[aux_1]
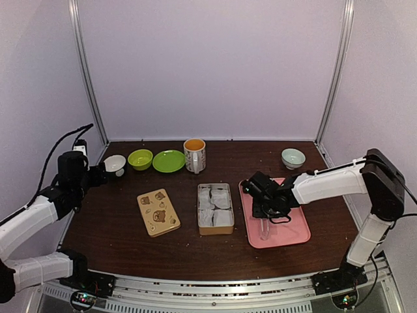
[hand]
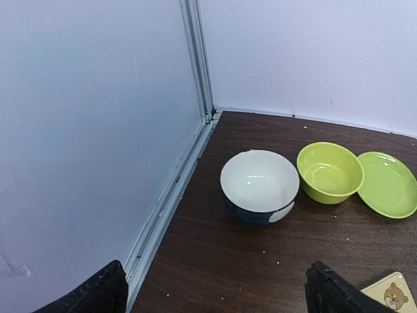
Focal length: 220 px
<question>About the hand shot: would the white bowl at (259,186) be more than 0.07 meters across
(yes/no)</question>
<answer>yes</answer>
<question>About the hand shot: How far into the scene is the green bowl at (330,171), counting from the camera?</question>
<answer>0.347 meters</answer>
